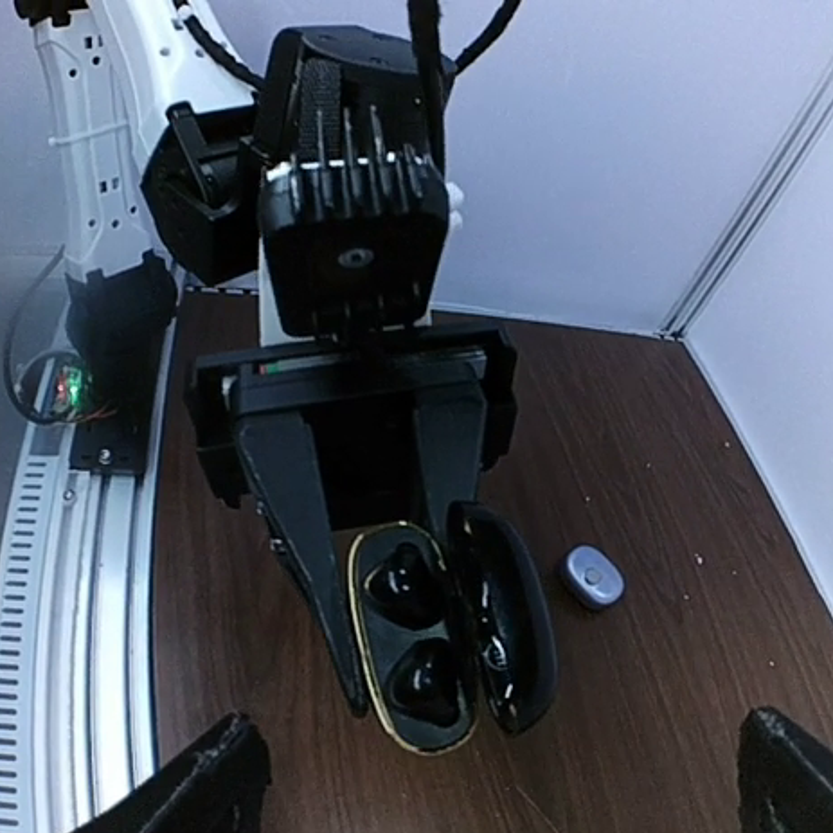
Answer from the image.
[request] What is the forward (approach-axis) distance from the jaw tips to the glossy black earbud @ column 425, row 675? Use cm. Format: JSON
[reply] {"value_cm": 2.4}
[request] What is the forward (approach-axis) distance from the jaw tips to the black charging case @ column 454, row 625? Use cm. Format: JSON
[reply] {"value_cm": 3.7}
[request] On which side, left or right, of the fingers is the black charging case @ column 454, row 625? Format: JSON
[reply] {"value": "left"}
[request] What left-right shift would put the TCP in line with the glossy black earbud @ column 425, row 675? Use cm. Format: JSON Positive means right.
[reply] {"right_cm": -1.5}
